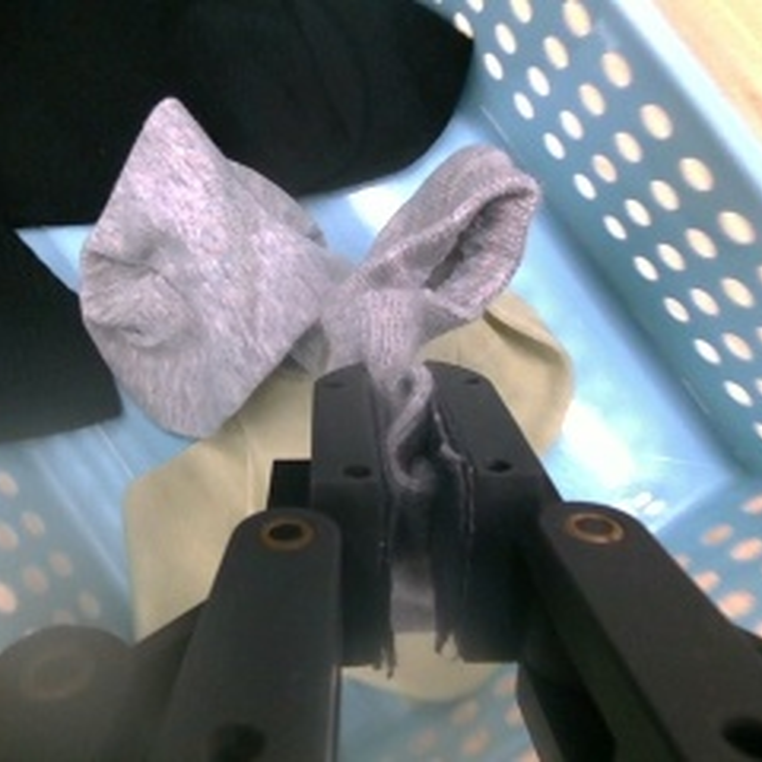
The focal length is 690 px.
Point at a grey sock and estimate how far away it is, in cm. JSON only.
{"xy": [211, 271], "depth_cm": 18.4}
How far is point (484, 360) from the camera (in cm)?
21.6
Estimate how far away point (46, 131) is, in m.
0.22
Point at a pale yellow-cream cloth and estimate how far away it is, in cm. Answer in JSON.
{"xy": [188, 500], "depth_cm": 22.2}
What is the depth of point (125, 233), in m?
0.20
